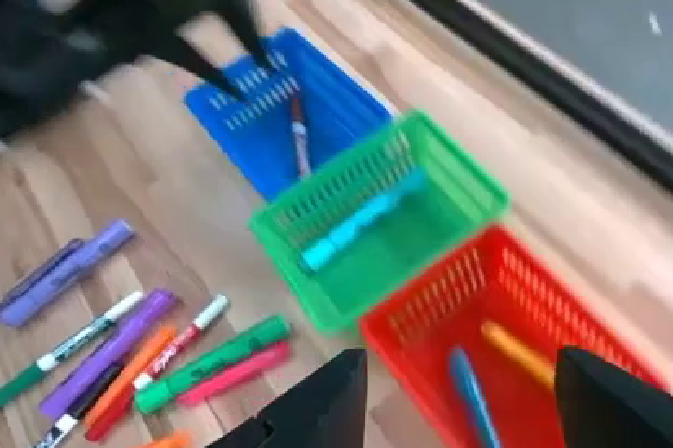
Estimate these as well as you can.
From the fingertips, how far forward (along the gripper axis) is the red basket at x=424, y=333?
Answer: 24.2cm in the pointing direction.
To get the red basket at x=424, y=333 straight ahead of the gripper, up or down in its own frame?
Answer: Move the gripper down.
